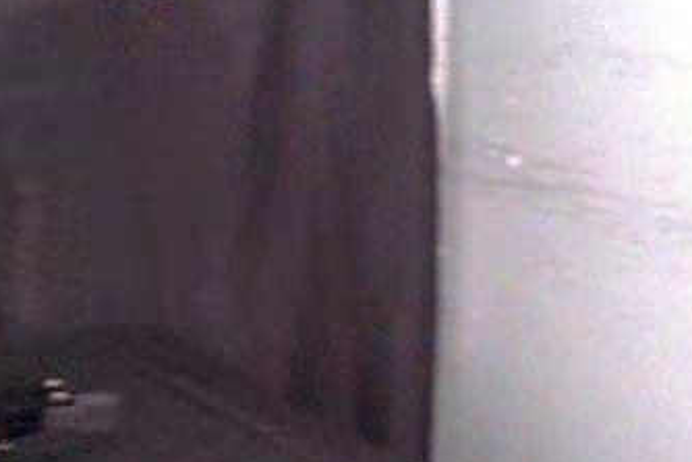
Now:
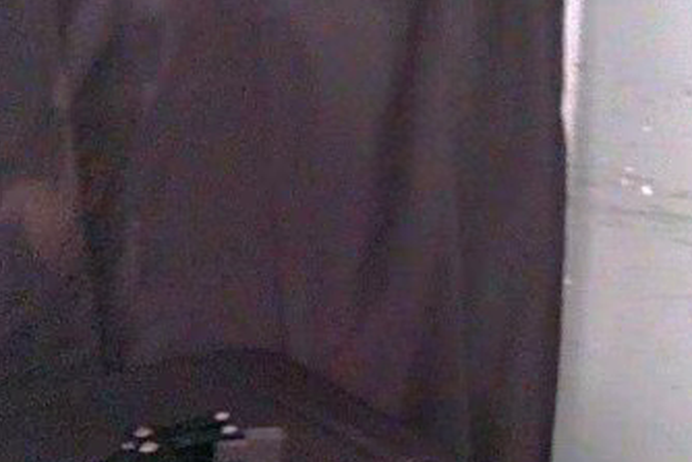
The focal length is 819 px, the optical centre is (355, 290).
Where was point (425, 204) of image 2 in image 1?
[300, 176]
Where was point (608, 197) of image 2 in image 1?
[478, 169]
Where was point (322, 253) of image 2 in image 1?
[197, 227]
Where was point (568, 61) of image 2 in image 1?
[438, 33]
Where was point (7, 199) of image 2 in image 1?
out of view
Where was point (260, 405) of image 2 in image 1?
[125, 378]
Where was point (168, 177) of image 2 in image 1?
[32, 150]
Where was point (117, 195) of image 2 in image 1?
out of view
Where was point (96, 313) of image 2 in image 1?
out of view
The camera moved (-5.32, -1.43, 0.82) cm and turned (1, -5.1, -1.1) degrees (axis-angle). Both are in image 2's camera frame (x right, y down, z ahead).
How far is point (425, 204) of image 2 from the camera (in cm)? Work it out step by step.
In image 1: (300, 176)
Lens distortion: small
Without the rotation = (300, 176) rotated by (-1, 5.1, 1.1) degrees = (375, 190)
Parallax in x = 375 − 425 = -50 px
Pixels from centre = 375 − 355 = 20 px
Depth = (focal length × move right − pixels from centre × move ahead) ÷ parallax = (819 × (-5.32) − 20 × 0.82) ÷ (-50) = (-4357.08 − 16.4) ÷ (-50) = -4373.48 ÷ (-50) = 87.5 cm
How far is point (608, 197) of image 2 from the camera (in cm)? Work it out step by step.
In image 1: (478, 169)
Lens distortion: small
Without the rotation = (478, 169) rotated by (-1, 5.1, 1.1) degrees = (556, 185)
Parallax in x = 556 − 608 = -52 px
Pixels from centre = 556 − 355 = 201 px
Depth = (focal length × move right − pixels from centre × move ahead) ÷ parallax = (819 × (-5.32) − 201 × 0.82) ÷ (-52) = (-4357.08 − 164.82) ÷ (-52) = -4521.9 ÷ (-52) = 87.0 cm
